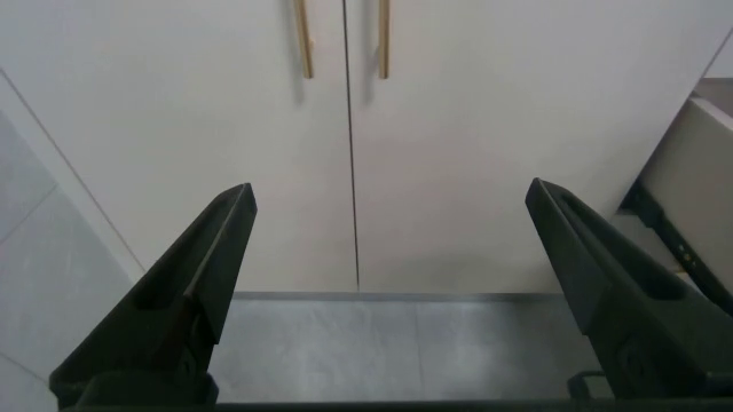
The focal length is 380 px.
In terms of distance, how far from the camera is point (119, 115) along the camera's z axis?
16.67 inches

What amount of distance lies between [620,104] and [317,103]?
1.104 ft

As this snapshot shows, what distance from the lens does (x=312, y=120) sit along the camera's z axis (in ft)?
1.390

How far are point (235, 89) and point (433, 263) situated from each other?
1.275 feet

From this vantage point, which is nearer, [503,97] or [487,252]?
[503,97]

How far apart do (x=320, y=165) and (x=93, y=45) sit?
262 mm

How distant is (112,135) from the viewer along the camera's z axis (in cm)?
44.2

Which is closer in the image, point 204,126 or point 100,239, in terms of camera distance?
point 204,126

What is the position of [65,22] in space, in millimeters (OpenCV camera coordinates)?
(-291, -183, 355)

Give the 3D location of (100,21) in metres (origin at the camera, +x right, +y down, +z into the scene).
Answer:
(-0.256, -0.183, 0.353)

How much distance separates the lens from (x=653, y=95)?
15.84 inches

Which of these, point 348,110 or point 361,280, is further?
point 361,280

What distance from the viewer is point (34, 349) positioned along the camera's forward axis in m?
0.489

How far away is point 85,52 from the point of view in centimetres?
37.5

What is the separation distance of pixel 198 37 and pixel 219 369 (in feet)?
1.936

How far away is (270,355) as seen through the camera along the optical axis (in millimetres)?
707

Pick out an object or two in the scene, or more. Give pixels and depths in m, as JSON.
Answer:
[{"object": "cabinet doors", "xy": [343, 136], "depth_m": 0.438}]

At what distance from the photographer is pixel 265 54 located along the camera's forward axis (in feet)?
1.222
